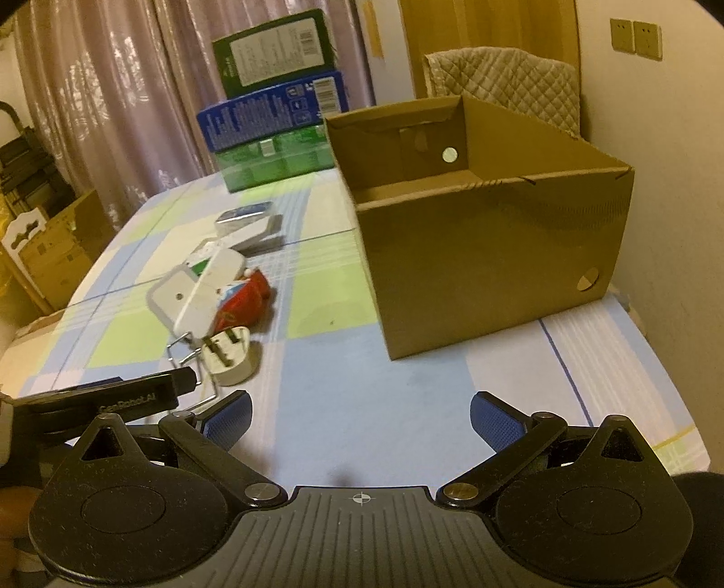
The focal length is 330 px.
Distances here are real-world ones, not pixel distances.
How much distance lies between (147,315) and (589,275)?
49.1 centimetres

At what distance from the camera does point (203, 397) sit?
268 millimetres

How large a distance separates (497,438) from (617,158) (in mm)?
921

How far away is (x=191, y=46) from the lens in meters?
1.024

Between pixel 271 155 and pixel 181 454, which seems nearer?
pixel 181 454

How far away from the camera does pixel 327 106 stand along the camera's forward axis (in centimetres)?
51.2

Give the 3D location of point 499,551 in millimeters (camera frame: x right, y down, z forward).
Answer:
(22, 38, 41)

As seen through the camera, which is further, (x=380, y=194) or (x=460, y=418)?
(x=380, y=194)

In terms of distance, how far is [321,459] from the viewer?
212 mm

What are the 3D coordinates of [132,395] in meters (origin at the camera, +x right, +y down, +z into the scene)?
(-0.124, 0.044, 0.149)

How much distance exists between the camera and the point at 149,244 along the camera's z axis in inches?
21.56

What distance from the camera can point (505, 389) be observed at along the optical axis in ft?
0.728

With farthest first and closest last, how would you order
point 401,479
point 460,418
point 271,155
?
point 271,155 → point 460,418 → point 401,479

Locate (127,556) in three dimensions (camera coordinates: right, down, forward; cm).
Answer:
(-3.6, 3.8, 3.2)

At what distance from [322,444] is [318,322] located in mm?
123

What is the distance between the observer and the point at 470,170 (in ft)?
1.609

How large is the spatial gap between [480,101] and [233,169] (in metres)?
0.464

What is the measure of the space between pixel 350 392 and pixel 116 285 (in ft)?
1.556

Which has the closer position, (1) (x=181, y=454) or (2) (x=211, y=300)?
(1) (x=181, y=454)

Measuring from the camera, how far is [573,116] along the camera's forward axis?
637 millimetres

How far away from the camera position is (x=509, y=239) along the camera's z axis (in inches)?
7.81

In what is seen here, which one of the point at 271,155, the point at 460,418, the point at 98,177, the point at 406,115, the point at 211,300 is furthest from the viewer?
the point at 98,177

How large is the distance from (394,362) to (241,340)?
13.3 cm
